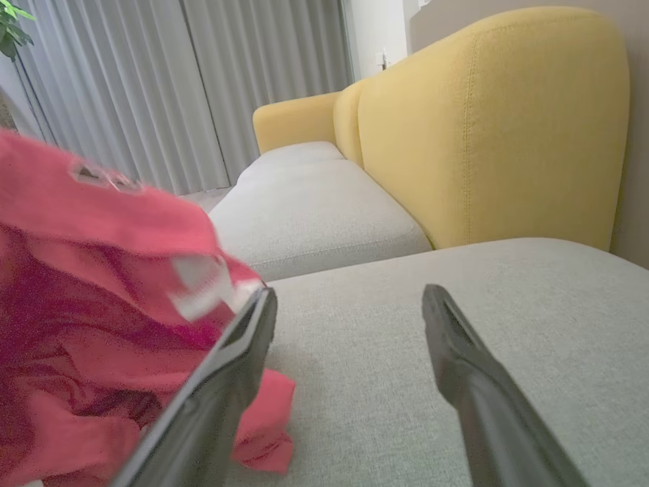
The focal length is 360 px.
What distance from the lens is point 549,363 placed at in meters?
0.26

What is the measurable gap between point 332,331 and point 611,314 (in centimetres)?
25.0

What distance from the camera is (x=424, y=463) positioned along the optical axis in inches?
7.97

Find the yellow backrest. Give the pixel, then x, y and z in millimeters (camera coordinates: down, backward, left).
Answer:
(497,122), at (-189, -561, -270)

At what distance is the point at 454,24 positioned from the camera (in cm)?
124.5

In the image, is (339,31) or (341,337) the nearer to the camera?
(341,337)

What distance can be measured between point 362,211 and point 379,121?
0.48 metres

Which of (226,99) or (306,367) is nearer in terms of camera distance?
(306,367)

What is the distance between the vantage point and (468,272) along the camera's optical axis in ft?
1.35

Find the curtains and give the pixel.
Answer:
[182, 71]

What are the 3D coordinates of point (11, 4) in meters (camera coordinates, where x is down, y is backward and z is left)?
(-1.794, -2.813, 2.352)

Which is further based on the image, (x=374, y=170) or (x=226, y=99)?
(x=226, y=99)

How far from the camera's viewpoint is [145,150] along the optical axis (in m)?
3.75

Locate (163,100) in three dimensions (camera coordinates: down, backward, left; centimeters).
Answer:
(-136.4, -361.5, 153.6)

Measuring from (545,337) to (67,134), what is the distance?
175.24 inches

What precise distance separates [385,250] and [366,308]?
1.082 ft

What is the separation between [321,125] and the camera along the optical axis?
9.361 feet

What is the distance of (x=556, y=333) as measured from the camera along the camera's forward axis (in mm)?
285

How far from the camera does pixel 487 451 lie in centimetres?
6.1
